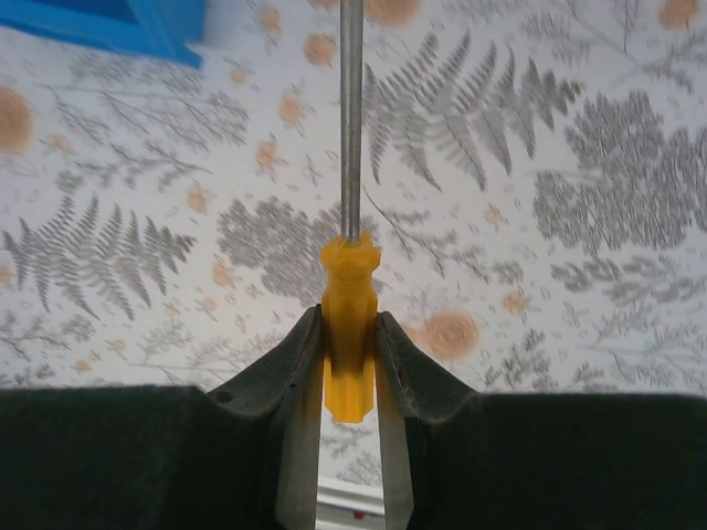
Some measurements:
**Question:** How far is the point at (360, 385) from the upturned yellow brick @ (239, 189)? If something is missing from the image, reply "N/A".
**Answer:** N/A

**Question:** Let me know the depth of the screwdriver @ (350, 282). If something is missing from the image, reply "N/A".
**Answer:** I'd say 128 mm.

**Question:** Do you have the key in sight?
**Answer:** no

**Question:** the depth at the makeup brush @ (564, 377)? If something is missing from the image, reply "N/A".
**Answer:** N/A

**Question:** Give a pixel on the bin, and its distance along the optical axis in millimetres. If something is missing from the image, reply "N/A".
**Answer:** (123, 24), 240 mm

